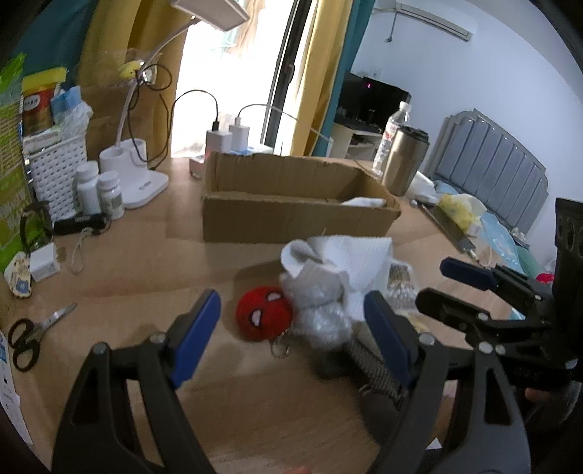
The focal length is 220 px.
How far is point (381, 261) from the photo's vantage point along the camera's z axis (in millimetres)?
211

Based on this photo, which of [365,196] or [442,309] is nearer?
[442,309]

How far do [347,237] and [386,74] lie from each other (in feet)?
7.266

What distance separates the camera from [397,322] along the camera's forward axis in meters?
0.081

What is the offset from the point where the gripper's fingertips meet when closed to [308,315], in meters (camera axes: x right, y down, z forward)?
(0.015, 0.029, 0.039)

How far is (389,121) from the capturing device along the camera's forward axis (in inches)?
19.70

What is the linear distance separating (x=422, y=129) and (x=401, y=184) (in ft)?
6.017

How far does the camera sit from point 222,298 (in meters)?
0.199

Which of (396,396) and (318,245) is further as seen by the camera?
(318,245)

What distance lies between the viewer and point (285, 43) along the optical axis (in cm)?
89.8

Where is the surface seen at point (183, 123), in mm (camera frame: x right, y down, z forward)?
(-888, -937, 1550)

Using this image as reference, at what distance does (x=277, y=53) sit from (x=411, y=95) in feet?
4.079

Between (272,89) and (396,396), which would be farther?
(272,89)

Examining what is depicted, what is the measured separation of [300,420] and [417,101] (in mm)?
2360

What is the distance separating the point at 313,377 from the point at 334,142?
54.06 inches

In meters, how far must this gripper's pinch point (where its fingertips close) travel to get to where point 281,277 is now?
0.051

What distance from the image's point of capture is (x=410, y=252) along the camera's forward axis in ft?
1.067

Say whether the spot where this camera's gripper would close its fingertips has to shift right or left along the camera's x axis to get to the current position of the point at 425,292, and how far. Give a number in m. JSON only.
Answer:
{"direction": "right", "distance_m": 0.088}

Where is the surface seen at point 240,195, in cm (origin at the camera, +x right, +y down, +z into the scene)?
(-7.4, -6.1, 33.2)

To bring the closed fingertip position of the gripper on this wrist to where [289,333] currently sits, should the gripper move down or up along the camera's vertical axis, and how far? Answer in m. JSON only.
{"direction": "down", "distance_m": 0.052}

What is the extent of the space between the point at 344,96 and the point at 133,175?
1709mm

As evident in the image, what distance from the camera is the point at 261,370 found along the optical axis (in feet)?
0.505

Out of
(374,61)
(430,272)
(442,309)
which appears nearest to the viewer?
(442,309)

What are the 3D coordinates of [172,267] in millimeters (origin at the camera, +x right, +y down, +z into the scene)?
(-123, 33, 210)

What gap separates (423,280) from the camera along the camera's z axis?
27.8 cm

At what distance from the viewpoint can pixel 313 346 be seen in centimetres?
16.3

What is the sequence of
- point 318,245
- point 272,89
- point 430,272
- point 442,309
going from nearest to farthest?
point 442,309 → point 318,245 → point 430,272 → point 272,89
